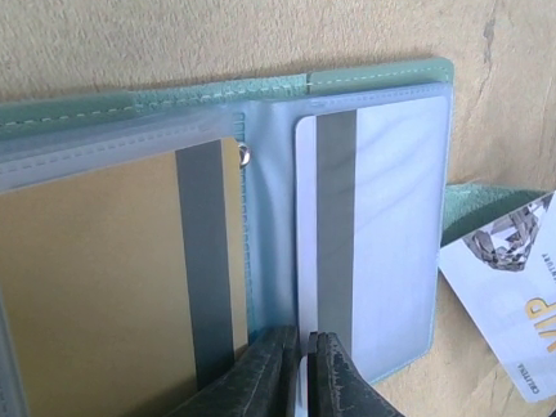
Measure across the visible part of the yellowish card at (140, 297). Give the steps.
Real span ~ 4.6 cm
Endpoints: (10, 329), (242, 273)
Apparent span = sqrt((242 - 10)**2 + (329 - 273)**2) = 239 px
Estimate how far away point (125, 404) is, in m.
0.107
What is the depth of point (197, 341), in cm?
11.6
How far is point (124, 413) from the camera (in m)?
0.107
